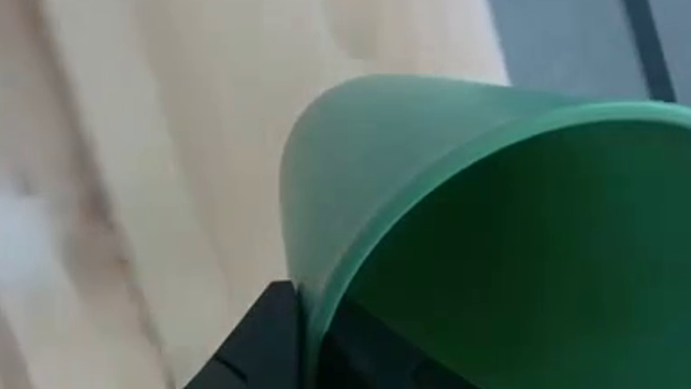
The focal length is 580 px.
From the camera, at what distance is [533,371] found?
150 mm

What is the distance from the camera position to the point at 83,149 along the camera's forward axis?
1.189ft

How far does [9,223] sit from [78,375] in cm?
10.9

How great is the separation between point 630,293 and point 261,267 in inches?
6.03

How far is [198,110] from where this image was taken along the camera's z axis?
0.247 metres

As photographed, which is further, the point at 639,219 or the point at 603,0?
the point at 603,0

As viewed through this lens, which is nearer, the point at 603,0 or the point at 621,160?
the point at 621,160

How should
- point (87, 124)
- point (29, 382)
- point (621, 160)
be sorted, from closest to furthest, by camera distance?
point (621, 160) < point (87, 124) < point (29, 382)

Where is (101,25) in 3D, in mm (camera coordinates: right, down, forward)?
(-102, -71, 232)

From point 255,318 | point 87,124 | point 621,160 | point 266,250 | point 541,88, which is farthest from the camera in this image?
point 541,88

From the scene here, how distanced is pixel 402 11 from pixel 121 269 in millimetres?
238

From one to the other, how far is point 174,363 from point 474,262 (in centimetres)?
13.7

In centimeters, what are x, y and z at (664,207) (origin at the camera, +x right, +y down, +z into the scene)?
(6.5, 0.3, 13.0)

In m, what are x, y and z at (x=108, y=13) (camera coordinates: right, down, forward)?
(-0.099, -0.076, 0.234)

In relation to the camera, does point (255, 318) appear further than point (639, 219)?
No

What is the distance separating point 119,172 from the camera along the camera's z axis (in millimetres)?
235

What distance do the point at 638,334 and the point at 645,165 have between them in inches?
1.51

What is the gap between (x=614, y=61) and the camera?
153.4cm

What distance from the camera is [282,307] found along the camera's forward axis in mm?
91

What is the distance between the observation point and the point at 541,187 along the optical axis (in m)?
0.164

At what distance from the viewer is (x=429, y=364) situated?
76 mm

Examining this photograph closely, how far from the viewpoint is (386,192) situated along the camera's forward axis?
3.47 inches
